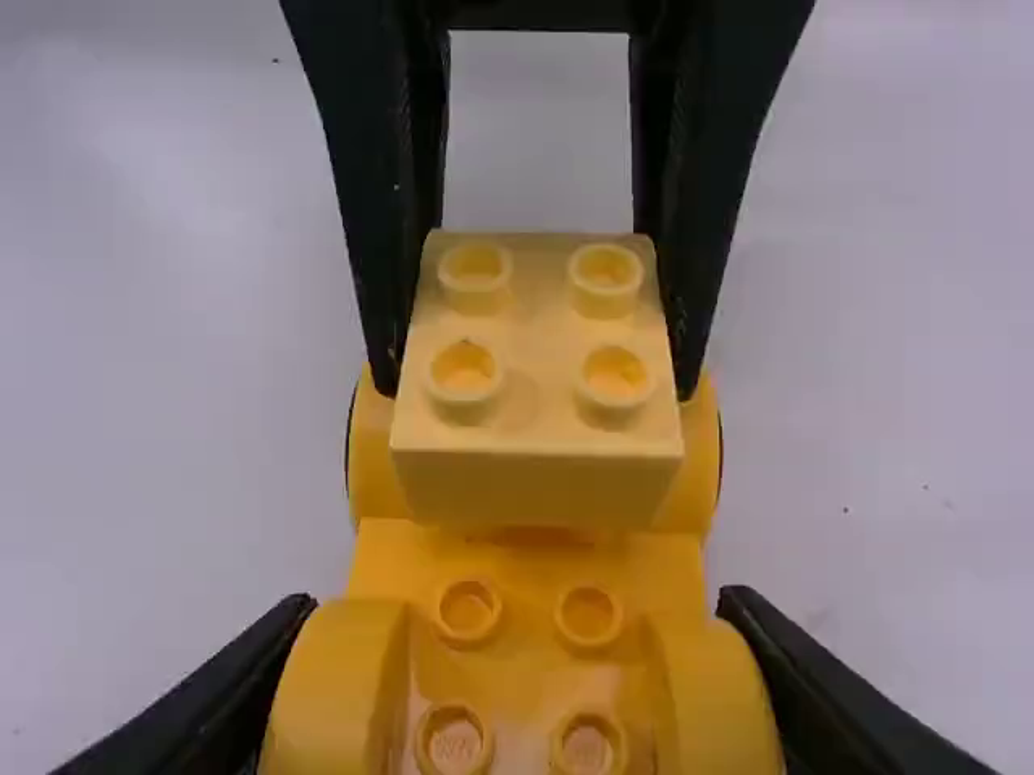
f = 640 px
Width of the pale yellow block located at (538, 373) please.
About 3.2 centimeters.

